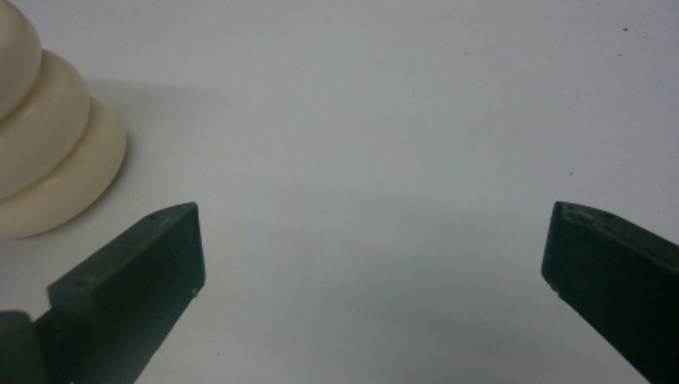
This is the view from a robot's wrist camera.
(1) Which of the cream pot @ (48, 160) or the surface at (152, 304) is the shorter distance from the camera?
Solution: Between the cream pot @ (48, 160) and the surface at (152, 304), the one that comes first in depth is the surface at (152, 304).
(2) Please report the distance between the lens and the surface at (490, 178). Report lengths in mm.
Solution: In camera coordinates, the surface at (490, 178) has a depth of 180mm.
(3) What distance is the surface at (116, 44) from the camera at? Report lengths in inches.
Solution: Seen from the camera, the surface at (116, 44) lies at a depth of 12in.
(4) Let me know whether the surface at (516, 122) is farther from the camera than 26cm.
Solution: no
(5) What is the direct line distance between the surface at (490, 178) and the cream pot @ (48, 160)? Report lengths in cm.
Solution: The Euclidean distance from the surface at (490, 178) to the cream pot @ (48, 160) measures 23cm.
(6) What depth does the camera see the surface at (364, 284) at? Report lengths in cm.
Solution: The surface at (364, 284) is at a depth of 16cm.
